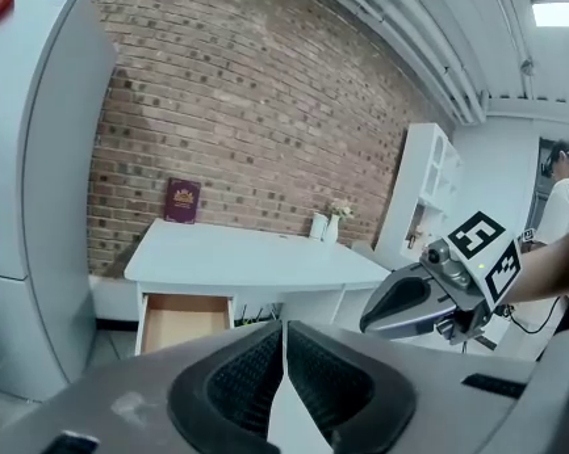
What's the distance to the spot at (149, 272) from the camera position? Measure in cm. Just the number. 47.4
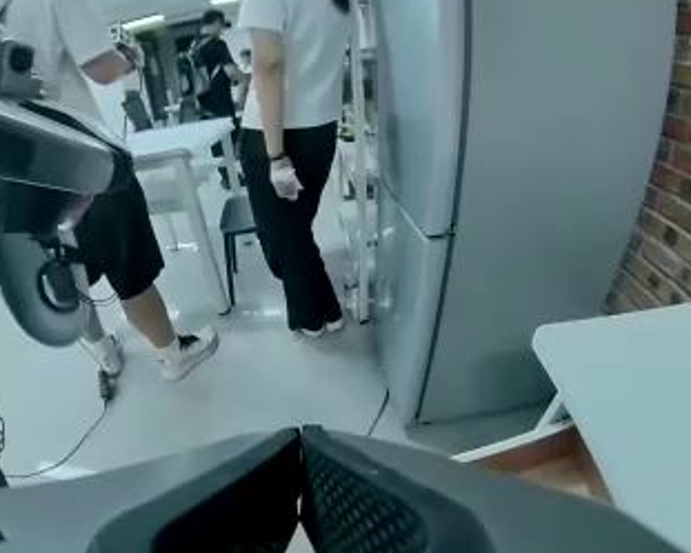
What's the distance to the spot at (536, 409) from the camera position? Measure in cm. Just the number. 101.1
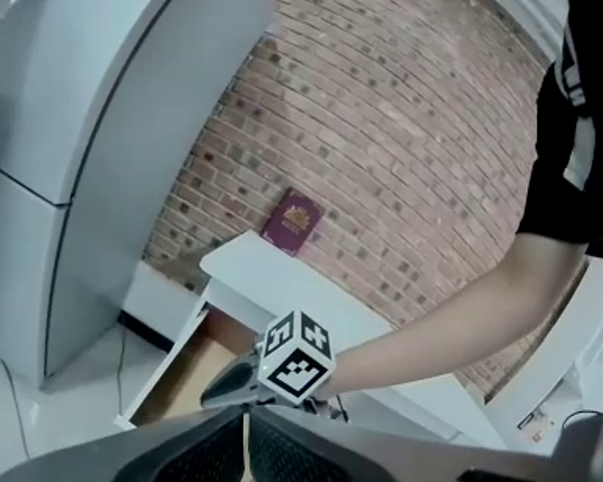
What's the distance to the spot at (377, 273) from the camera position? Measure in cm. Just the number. 101.1
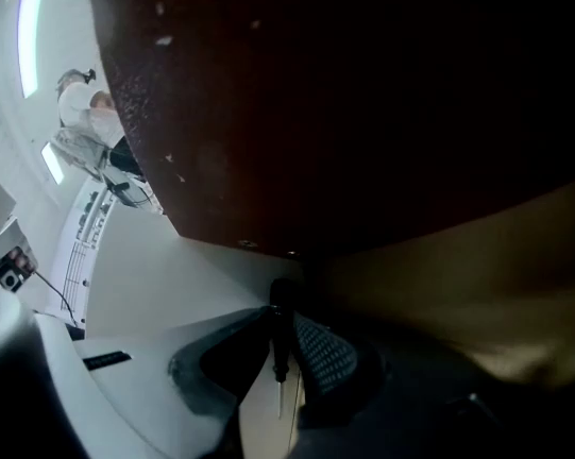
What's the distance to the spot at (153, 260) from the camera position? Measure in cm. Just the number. 8.2
